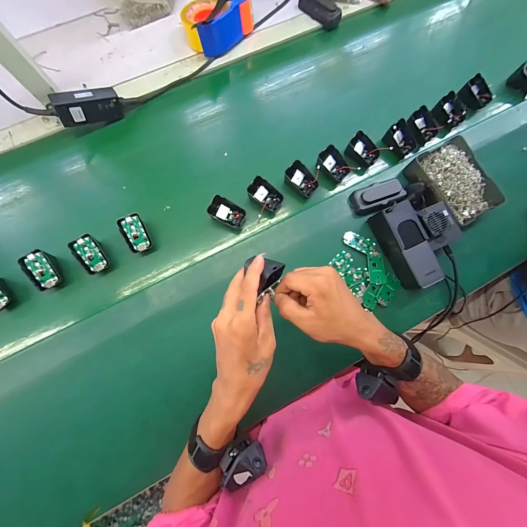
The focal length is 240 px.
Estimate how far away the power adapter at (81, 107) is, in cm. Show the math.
Edges: (54, 110), (121, 103)
Real size ≈ 13.7 cm
Apparent size = sqrt((121 - 54)^2 + (110 - 103)^2) = 67 px
Distance = focal length * real size / apparent size = 240 * 13.7 / 67 = 49.1 cm
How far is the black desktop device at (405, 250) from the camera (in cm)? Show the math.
Edges: (389, 208), (428, 287)
Real size ≈ 16.2 cm
Apparent size = sqrt((428 - 389)^2 + (287 - 208)^2) = 88 px
Distance = focal length * real size / apparent size = 240 * 16.2 / 88 = 44.2 cm
